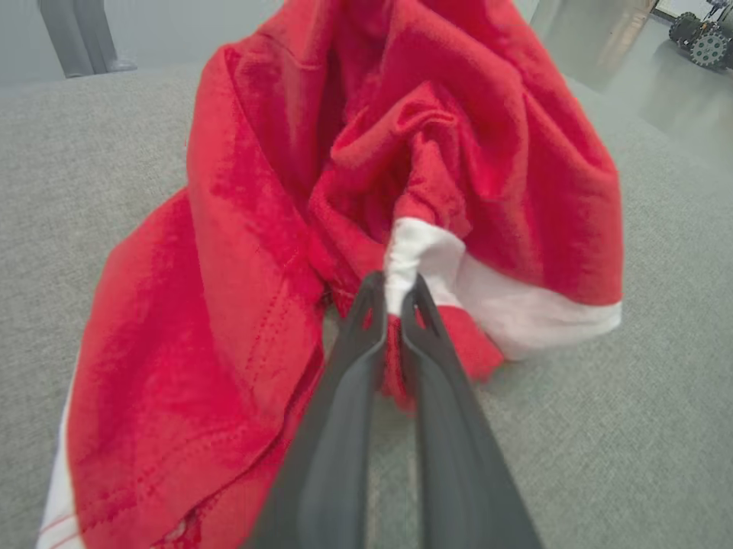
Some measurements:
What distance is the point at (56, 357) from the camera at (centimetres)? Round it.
11
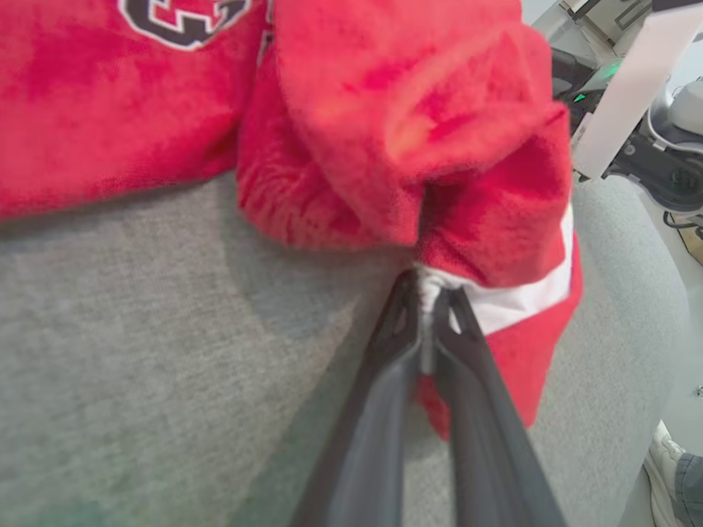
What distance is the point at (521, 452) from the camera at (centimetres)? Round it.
6
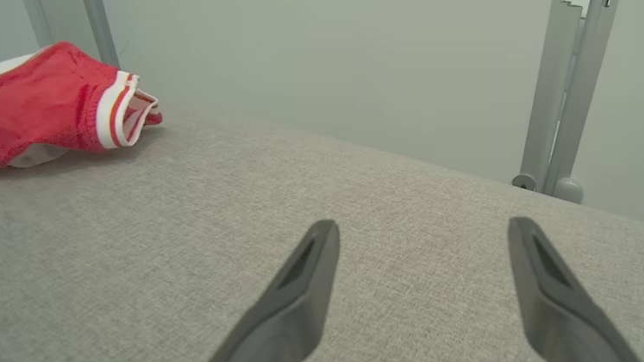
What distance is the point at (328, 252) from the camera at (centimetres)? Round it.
10
